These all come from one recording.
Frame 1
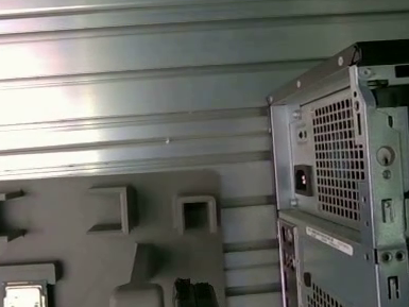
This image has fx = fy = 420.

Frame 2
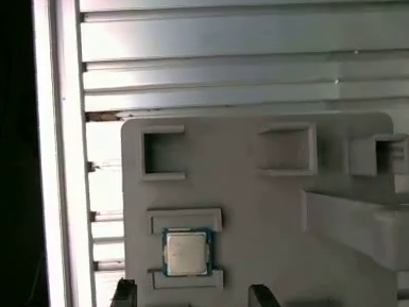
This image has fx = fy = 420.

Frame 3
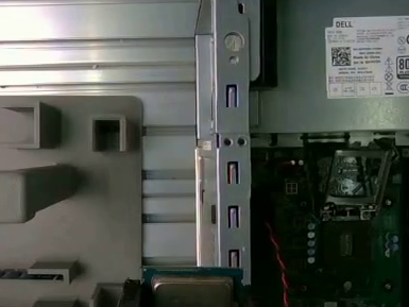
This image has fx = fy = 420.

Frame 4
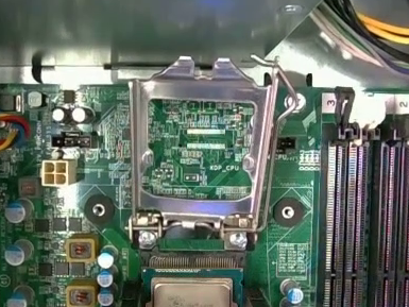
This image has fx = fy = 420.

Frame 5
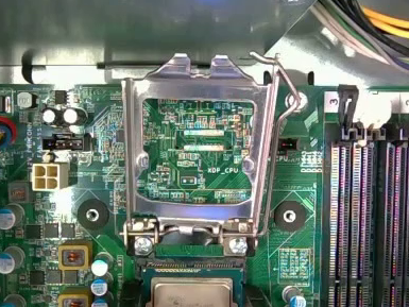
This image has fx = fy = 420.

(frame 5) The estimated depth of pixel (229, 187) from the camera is 16 cm.
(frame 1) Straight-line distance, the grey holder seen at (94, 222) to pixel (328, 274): 20 cm.
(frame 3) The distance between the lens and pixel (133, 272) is 37 cm.
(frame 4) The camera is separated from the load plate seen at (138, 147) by 15 cm.
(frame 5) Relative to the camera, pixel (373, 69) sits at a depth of 17 cm.
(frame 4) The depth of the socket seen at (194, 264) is 16 cm.
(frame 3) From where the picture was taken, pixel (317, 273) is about 37 cm away.
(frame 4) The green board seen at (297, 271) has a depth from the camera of 17 cm.
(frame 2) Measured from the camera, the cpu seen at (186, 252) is 32 cm away.
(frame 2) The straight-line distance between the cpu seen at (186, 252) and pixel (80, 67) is 17 cm.
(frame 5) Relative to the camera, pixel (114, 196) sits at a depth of 16 cm.
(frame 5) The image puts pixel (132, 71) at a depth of 16 cm.
